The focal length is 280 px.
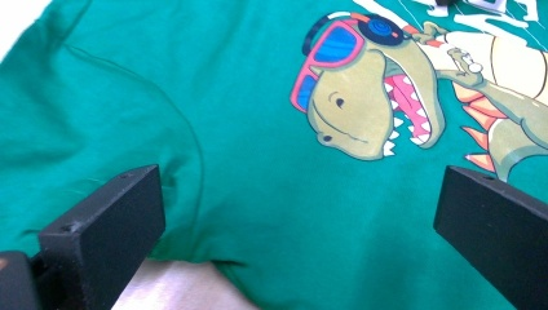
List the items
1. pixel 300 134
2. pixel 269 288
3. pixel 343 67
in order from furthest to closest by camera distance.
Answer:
pixel 343 67
pixel 300 134
pixel 269 288

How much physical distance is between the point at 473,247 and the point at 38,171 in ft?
0.537

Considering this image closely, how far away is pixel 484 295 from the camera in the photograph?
0.092m

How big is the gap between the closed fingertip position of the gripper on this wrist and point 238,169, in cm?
2.7

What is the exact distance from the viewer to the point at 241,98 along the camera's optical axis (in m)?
0.144

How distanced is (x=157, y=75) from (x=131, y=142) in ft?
0.151

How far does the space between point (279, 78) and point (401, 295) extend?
113 millimetres

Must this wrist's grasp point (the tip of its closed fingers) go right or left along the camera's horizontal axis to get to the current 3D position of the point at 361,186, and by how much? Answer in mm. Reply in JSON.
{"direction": "right", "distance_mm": 25}

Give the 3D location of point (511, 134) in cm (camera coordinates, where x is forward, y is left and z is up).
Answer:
(13.8, -11.7, 1.0)

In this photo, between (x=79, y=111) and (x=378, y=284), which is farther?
(x=79, y=111)

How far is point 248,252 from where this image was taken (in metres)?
0.097

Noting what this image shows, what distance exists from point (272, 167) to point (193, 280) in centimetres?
5.5

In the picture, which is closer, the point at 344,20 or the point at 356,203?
the point at 356,203

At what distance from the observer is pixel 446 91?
0.495 ft

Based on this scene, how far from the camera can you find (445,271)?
9.6 cm

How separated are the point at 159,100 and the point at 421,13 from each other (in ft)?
0.567

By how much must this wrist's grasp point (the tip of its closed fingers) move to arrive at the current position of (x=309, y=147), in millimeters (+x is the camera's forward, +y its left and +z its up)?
(18, -7, 11)

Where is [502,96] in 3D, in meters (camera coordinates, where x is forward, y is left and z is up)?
(0.150, -0.123, 0.032)

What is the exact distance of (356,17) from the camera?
17.8 centimetres

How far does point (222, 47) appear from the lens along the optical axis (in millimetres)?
162

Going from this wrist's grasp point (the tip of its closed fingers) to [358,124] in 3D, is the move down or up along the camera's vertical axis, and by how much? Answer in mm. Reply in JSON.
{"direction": "up", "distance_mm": 22}

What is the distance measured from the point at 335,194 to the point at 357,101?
59 mm

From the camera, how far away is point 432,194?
109 mm

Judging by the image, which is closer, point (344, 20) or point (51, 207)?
point (51, 207)

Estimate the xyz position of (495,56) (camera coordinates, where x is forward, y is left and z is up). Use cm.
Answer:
(16.5, -13.1, 5.9)

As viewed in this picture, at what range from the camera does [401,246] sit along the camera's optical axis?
0.099m

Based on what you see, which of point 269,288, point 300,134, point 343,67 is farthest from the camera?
point 343,67
